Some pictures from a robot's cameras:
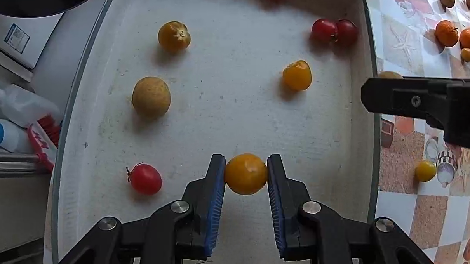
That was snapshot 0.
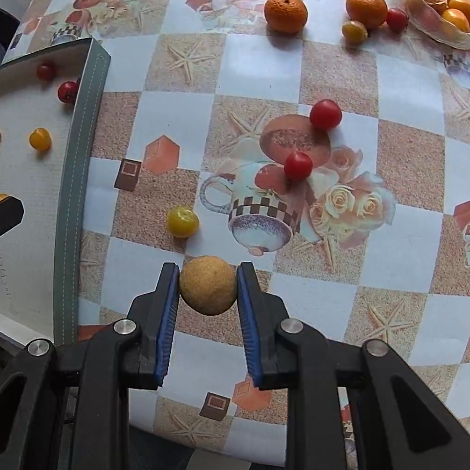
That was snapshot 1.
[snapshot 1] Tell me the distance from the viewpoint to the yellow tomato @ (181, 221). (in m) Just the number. 0.198
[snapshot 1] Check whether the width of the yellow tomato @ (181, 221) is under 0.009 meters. no
